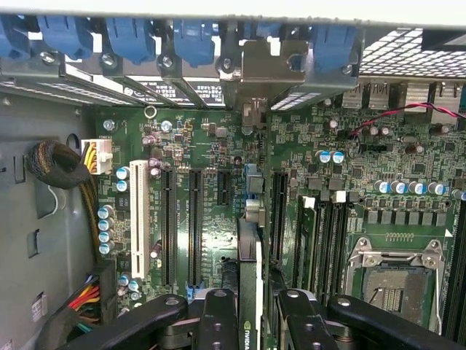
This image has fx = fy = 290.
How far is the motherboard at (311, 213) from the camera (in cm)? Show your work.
Actual size ≈ 27.2 cm
Opposite edges: (99, 201), (457, 222)
Apparent size = √((457 − 99)² + (222 − 201)²) = 359 px
Depth = focal length × actual size / apparent size = 290 × 27.2 / 359 = 22.0 cm
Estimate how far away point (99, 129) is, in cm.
20.7
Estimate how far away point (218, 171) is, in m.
0.207
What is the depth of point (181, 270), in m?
0.222
